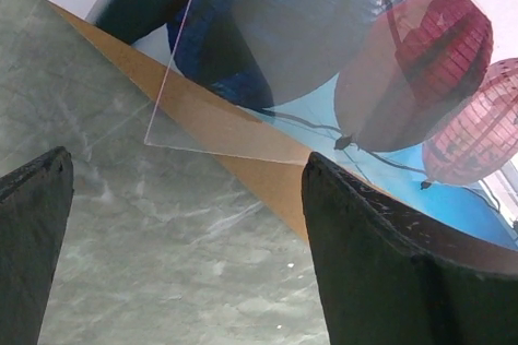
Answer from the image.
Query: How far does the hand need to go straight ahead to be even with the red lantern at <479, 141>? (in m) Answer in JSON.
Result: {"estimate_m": 0.030}
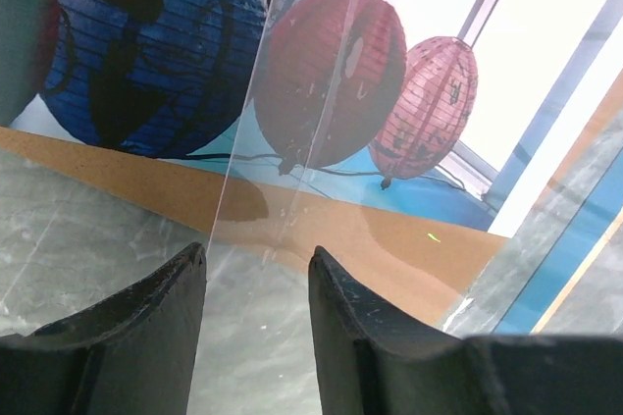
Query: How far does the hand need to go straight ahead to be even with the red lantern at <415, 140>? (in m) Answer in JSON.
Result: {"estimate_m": 0.054}
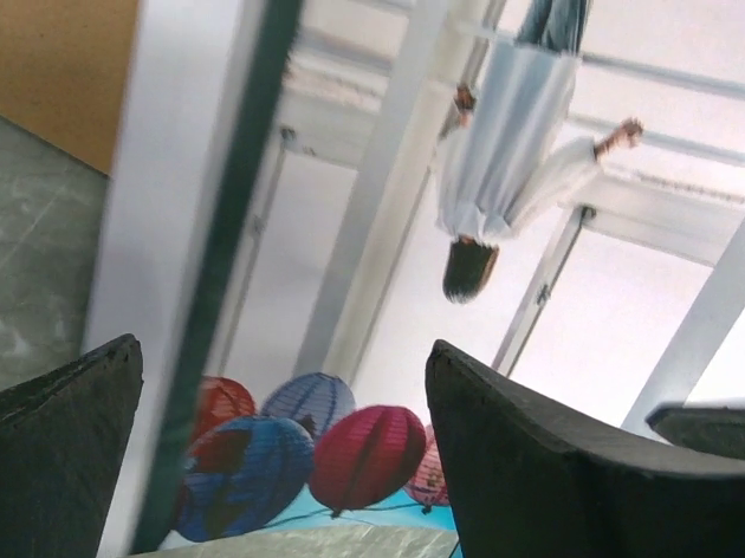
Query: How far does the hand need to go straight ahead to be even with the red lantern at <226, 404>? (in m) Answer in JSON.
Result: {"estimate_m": 0.010}
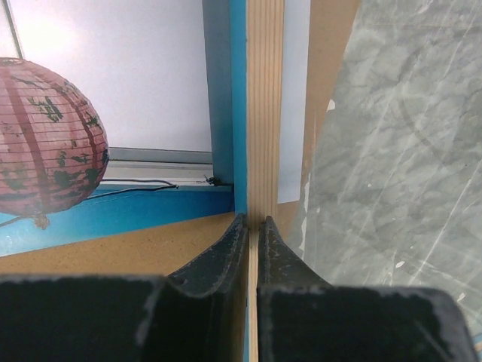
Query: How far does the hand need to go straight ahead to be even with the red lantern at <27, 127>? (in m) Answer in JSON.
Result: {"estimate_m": 0.007}
